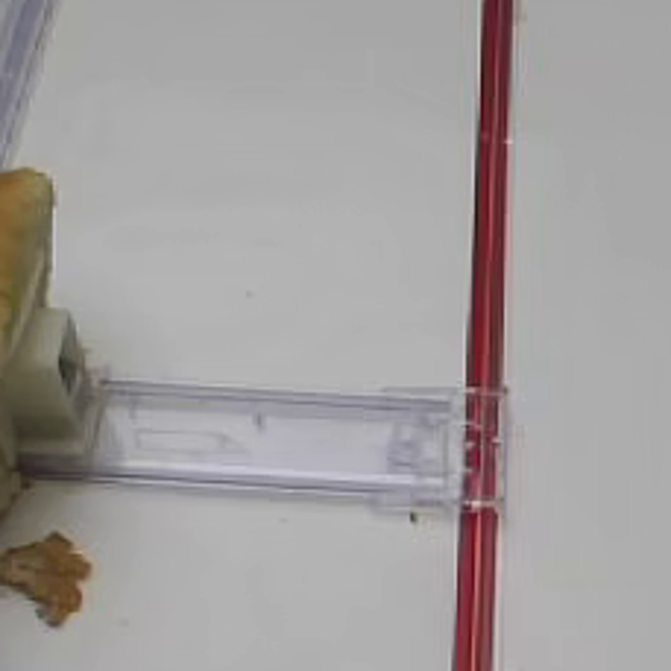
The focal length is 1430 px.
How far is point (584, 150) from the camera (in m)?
0.466
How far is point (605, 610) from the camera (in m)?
0.372
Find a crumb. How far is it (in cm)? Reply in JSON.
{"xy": [48, 569], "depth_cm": 37.7}
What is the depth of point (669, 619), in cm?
37.0
